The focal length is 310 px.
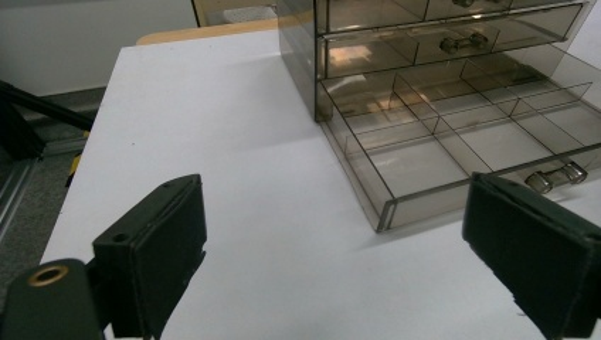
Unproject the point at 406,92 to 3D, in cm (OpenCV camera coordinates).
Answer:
(8.7, -6.5, 25.6)

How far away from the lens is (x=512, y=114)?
25.5cm

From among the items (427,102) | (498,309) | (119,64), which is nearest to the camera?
(498,309)

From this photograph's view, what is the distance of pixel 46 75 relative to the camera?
4.085 ft

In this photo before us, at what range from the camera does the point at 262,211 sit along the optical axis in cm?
19.4

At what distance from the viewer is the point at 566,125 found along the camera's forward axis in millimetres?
245

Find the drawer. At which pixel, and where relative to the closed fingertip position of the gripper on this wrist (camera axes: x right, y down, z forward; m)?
(427,142), offset (0.087, -0.029, 0.120)

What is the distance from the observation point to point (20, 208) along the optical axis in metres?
0.989

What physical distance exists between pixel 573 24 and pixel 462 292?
0.832 ft

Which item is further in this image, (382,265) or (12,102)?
(12,102)

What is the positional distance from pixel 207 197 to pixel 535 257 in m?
0.176

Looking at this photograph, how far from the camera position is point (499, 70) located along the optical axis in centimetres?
26.7

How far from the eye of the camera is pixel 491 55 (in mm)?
253

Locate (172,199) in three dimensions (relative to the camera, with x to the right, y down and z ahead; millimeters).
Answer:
(-31, 7, 75)

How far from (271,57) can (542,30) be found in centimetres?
24.5

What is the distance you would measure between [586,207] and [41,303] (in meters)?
0.259

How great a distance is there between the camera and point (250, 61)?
32.9cm

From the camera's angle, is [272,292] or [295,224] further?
[295,224]
